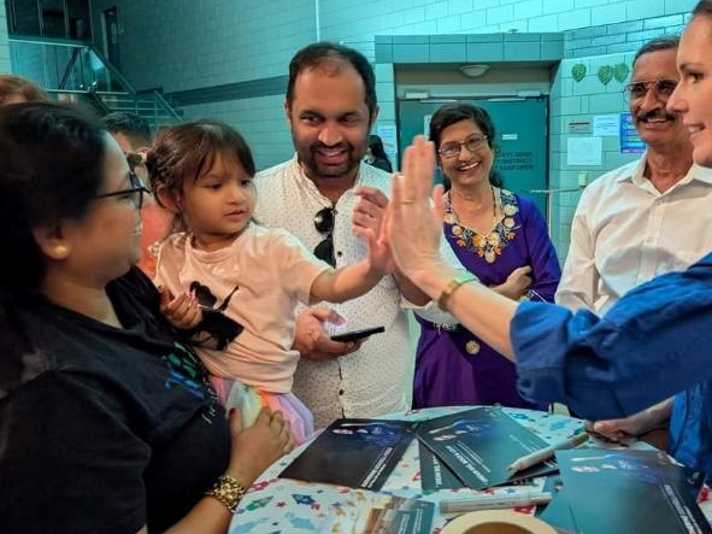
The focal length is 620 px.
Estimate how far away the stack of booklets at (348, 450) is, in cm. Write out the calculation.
Endpoints: (278, 476), (417, 423)
Physical size ≈ 30.8 cm
Apparent size = sqrt((417 - 278)^2 + (476 - 423)^2) = 149 px
Distance from the camera = focal length * physical size / apparent size = 620 * 30.8 / 149 = 128.2 cm
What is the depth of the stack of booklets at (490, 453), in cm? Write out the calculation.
Endpoints: (438, 416), (507, 483)
Physical size ≈ 19.8 cm
Apparent size = sqrt((507 - 438)^2 + (483 - 416)^2) = 96 px
Distance from the camera = focal length * physical size / apparent size = 620 * 19.8 / 96 = 127.9 cm
